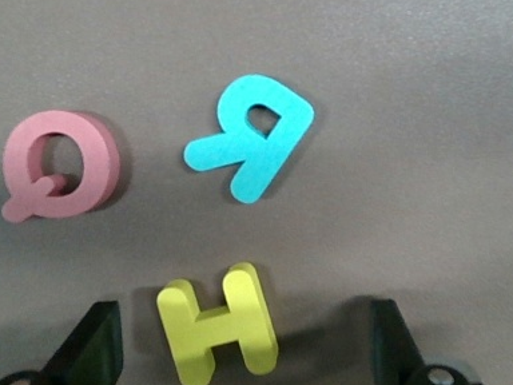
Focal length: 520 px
**What do the fingertips have to move, sideways, up/down and forward/back, to reach the teal letter near x=250, y=137?**
About 0.003 m right, 0.059 m up and 0.012 m back.

